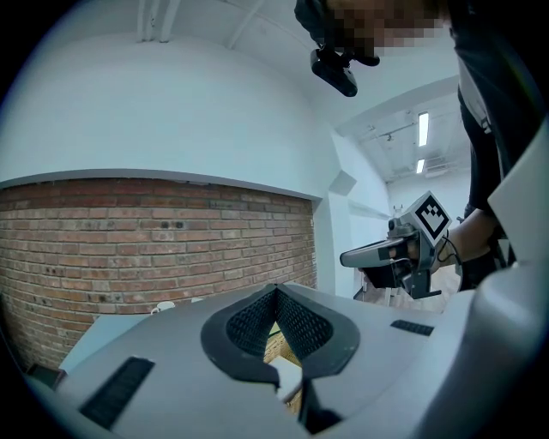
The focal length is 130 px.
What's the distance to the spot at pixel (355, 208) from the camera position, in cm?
187.9 cm
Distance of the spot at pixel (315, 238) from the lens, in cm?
117.9 cm
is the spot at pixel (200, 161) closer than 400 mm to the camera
No
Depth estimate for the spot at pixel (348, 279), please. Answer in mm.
1137 mm
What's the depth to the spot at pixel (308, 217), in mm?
1171 mm
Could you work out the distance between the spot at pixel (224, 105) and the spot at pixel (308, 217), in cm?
109.3 cm
